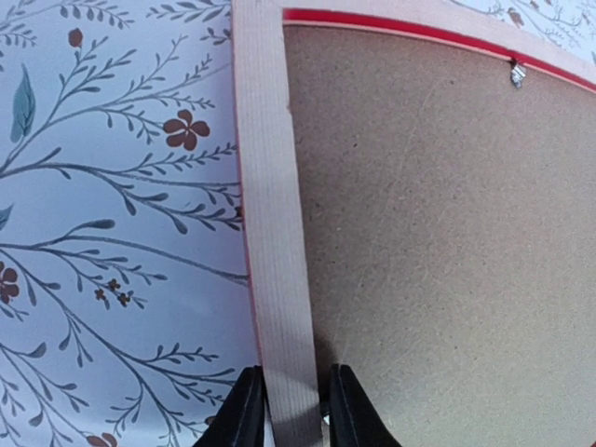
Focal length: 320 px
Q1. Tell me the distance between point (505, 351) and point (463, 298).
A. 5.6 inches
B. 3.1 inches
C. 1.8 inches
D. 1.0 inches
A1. C

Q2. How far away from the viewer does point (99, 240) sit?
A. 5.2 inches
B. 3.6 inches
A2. B

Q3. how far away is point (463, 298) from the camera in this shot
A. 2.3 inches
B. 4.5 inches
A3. B

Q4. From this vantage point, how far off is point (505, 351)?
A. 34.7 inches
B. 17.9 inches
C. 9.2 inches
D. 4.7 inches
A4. D

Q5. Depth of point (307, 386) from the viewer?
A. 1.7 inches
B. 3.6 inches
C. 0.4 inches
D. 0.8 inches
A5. B

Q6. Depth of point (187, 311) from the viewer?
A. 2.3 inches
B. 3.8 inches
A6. B

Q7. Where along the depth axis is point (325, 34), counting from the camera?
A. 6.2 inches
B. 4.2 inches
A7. B

